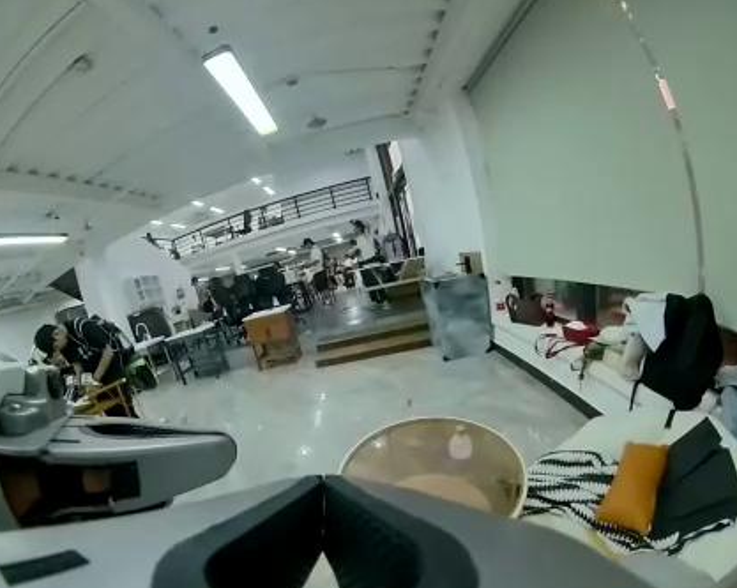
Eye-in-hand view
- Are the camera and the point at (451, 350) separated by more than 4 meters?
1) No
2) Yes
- 1
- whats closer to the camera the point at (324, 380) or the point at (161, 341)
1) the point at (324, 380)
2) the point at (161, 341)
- 1
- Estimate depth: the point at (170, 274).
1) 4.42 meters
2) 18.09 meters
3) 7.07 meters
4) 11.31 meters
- 1
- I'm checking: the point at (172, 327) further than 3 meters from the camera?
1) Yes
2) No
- 1
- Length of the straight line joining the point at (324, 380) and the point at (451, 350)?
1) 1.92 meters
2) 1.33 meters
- 2
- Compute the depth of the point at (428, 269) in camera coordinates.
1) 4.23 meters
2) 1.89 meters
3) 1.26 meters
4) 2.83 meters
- 1
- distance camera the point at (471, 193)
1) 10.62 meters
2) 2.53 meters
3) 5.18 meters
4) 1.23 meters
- 2
